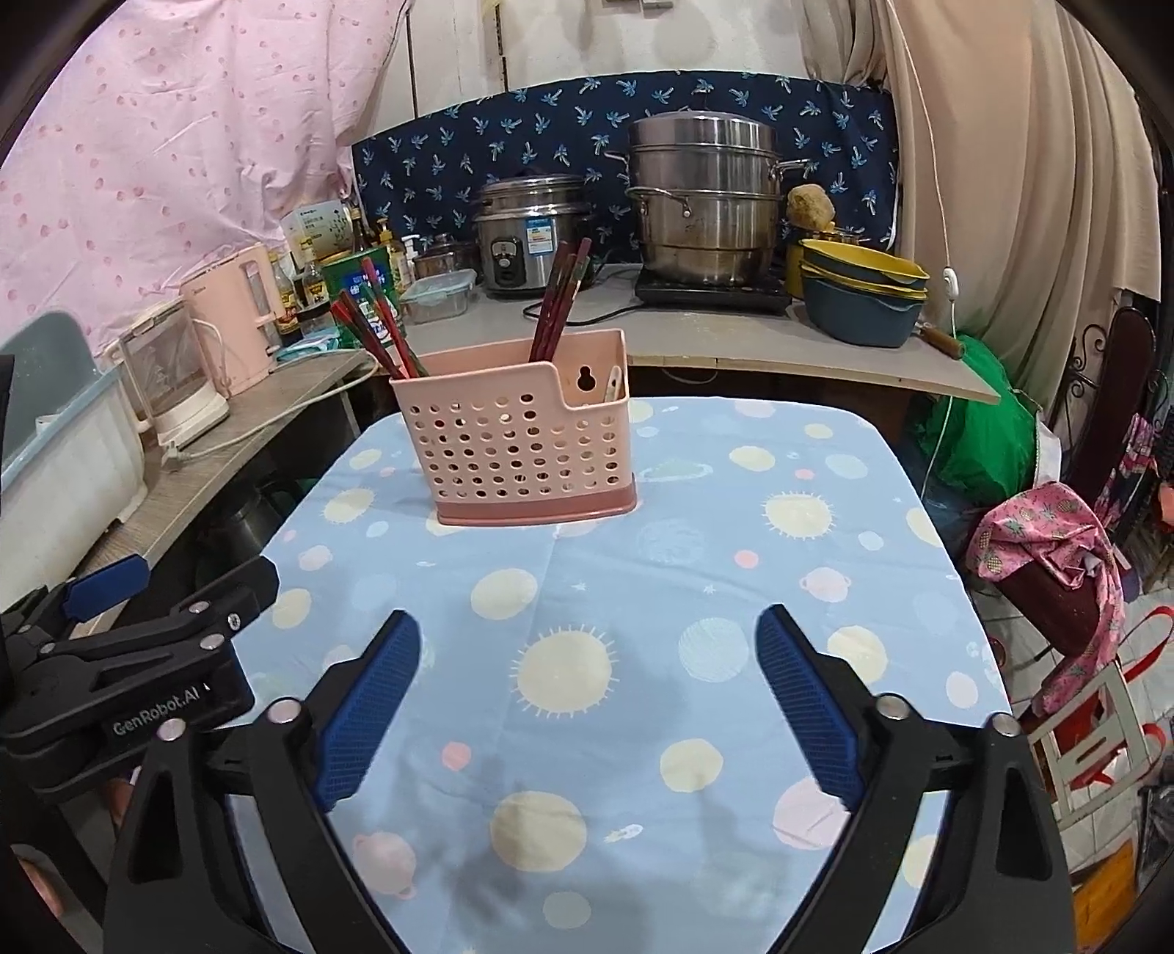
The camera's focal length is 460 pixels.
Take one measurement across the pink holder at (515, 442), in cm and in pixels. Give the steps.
Actual size: about 16.0 cm
Edge pixels: (505, 341), (527, 524)
Size in pixels = sqrt((527 - 505)^2 + (524 - 341)^2) = 184 px
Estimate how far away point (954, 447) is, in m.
0.659
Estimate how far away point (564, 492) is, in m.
0.382
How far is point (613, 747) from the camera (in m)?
0.236
